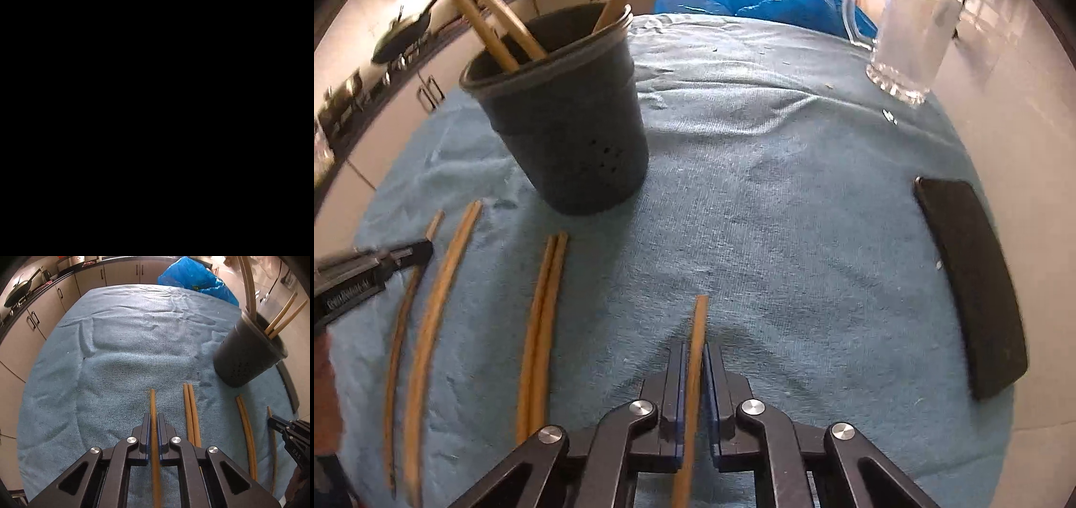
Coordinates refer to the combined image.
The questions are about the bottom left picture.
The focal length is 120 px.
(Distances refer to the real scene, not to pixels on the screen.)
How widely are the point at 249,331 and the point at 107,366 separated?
180mm

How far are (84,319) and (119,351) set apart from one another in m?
0.140

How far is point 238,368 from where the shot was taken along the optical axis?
4.94 inches

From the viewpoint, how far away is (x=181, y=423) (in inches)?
5.13

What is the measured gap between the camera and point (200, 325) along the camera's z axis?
0.209 meters

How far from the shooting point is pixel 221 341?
19.7 cm

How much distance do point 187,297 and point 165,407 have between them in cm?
32.4

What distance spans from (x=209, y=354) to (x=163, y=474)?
185 millimetres

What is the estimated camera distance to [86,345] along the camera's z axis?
0.546 ft

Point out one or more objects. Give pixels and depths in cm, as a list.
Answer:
- dark perforated plastic utensil cup [246,357]: 10.6 cm

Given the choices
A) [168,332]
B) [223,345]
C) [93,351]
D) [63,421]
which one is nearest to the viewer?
[63,421]

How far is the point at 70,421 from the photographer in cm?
11.7

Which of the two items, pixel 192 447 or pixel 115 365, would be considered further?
pixel 115 365

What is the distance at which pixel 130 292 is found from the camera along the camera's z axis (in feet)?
0.848

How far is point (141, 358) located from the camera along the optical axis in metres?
0.162

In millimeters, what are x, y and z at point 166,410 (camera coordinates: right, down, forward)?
(15, 29, 136)

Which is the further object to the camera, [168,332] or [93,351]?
[168,332]

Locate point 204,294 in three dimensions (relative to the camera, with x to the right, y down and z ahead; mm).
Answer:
(180, -325, 303)
